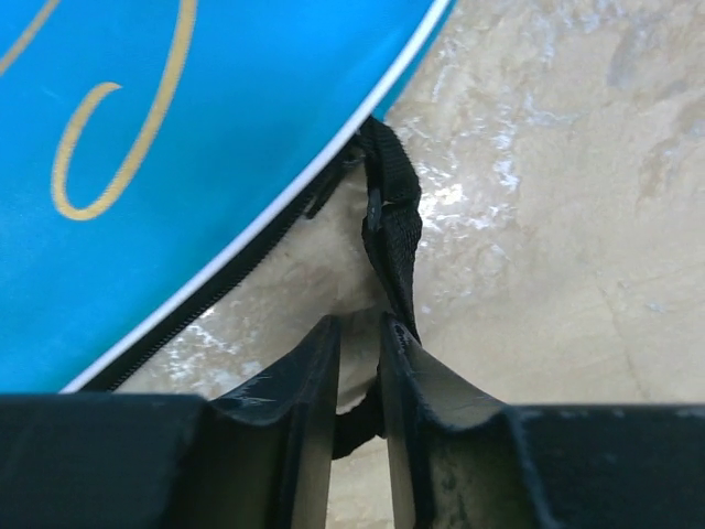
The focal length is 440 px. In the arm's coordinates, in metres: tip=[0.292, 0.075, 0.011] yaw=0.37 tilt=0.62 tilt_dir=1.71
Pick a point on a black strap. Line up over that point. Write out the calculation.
Black strap: pixel (392, 220)
Spot straight below the gripper: (355, 320)
Error right in the image ≈ 0.010 m
Error up in the image ≈ 0.037 m
Image right, in the arm's axes = (cos(yaw), sin(yaw)) = (cos(0.37), sin(0.37)) = (0.932, 0.362)
Image up, in the arm's axes = (-sin(yaw), cos(yaw)) = (-0.362, 0.932)
Move = error right × image right + error up × image up = 0.010 × (0.932, 0.362) + 0.037 × (-0.362, 0.932) = (-0.004, 0.038) m
Goal = tip + move = (0.292, 0.075) + (-0.004, 0.038) = (0.288, 0.113) m
Length of the move = √((-0.004)² + 0.038²) = 0.038 m
Lined up to begin with (within 0.02 m)? 0.038 ≥ 0.02, so no
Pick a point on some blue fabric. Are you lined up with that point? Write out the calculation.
Blue fabric: pixel (272, 77)
Spot straight below the gripper: (355, 320)
Error right in the image ≈ -0.024 m
Error up in the image ≈ 0.075 m
Image right, in the arm's axes = (cos(yaw), sin(yaw)) = (cos(0.37), sin(0.37)) = (0.932, 0.362)
Image up, in the arm's axes = (-sin(yaw), cos(yaw)) = (-0.362, 0.932)
Move = error right × image right + error up × image up = -0.024 × (0.932, 0.362) + 0.075 × (-0.362, 0.932) = (-0.050, 0.061) m
Goal = tip + move = (0.292, 0.075) + (-0.050, 0.061) = (0.242, 0.136) m
Length of the move = √((-0.050)² + 0.061²) = 0.079 m
Lined up (within 0.02 m)? 0.079 ≥ 0.02, so no
